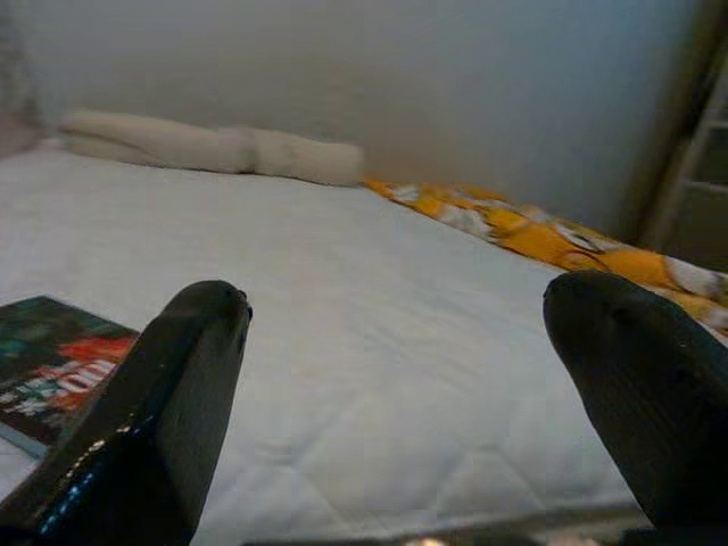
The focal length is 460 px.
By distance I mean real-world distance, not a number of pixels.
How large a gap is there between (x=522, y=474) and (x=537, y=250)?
68.5cm

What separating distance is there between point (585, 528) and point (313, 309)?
1.217ft

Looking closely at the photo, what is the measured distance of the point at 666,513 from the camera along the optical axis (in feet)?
0.235

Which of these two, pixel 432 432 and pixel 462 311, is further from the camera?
pixel 462 311

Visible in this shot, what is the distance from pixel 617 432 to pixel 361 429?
350 millimetres

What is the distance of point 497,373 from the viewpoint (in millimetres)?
525

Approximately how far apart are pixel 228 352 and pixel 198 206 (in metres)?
0.914

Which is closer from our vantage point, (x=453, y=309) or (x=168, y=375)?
(x=168, y=375)

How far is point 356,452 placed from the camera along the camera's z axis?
393 mm

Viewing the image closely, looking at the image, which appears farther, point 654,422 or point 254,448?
point 254,448

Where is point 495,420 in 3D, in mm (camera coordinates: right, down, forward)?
(131, 149, 457)

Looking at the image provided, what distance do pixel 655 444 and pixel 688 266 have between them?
950 mm

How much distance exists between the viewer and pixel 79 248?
63.8 cm

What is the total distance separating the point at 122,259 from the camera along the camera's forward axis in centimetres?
62.8

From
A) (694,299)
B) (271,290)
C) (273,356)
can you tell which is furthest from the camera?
(694,299)

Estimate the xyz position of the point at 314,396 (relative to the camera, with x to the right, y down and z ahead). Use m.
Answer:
(-0.045, 0.118, 0.430)

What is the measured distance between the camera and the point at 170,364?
2.61 inches

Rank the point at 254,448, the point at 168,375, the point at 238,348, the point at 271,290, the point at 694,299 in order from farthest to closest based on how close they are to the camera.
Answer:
the point at 694,299
the point at 271,290
the point at 254,448
the point at 238,348
the point at 168,375

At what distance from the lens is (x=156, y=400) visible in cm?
6.1

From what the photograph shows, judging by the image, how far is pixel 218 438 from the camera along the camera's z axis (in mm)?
86

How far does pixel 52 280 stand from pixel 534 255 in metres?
0.892

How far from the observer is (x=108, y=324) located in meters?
0.460

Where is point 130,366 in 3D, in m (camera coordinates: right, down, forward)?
(-0.034, 0.014, 0.066)
